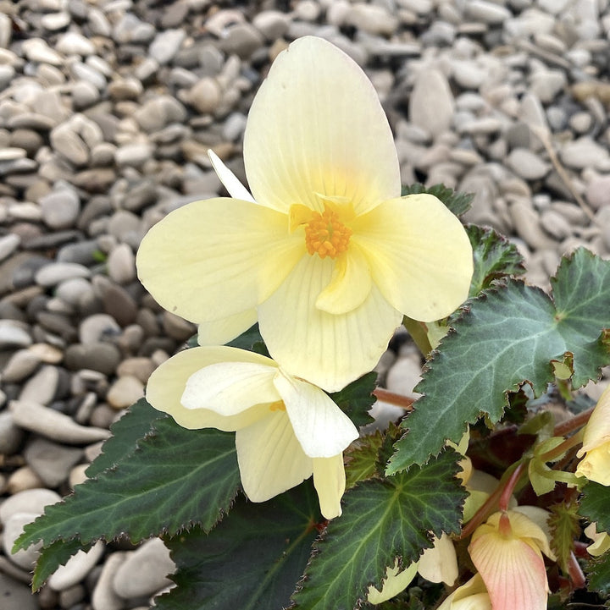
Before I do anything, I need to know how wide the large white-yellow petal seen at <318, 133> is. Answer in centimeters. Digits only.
3.6
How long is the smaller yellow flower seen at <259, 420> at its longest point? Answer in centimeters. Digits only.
5.2
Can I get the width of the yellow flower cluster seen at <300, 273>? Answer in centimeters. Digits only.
7.9
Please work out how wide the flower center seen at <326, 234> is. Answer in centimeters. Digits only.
1.2
